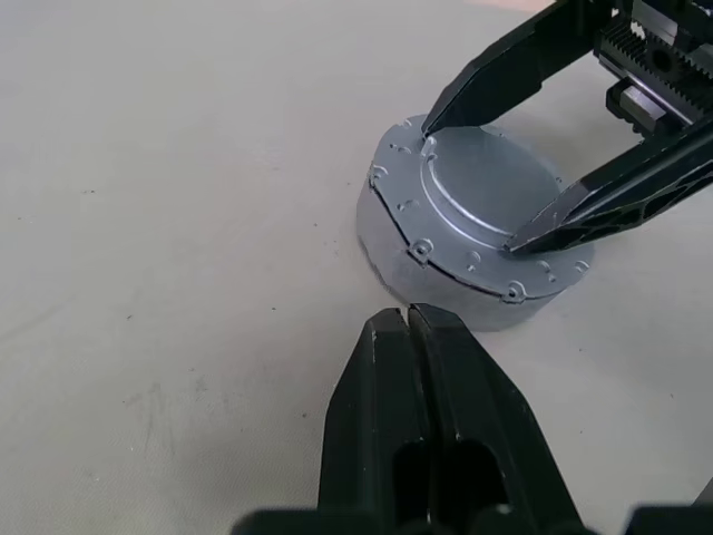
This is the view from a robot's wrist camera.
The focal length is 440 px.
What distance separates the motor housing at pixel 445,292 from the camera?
Roughly 14.8 cm.

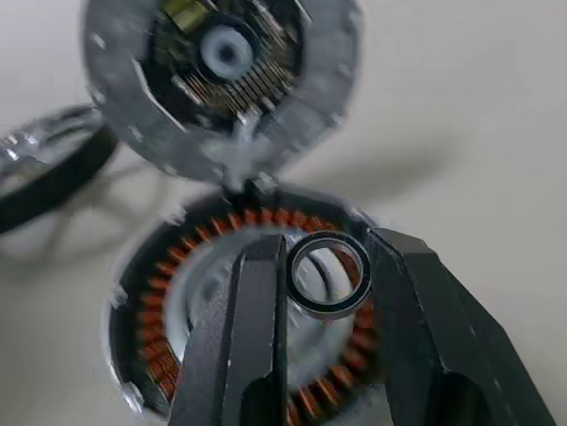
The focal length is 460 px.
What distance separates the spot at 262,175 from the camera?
Roughly 16.8 cm.

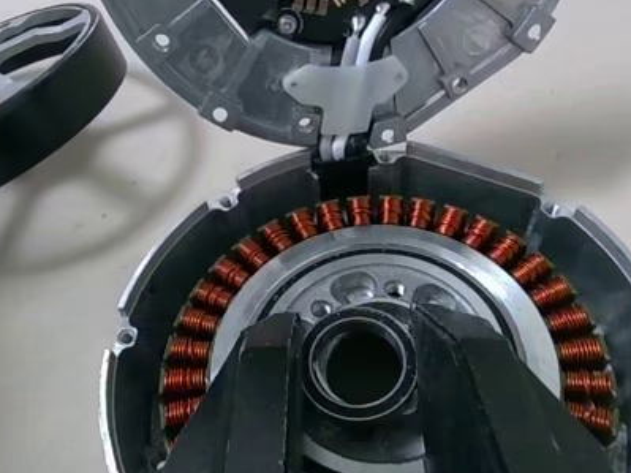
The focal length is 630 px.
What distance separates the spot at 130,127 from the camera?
Roughly 19.6 cm.

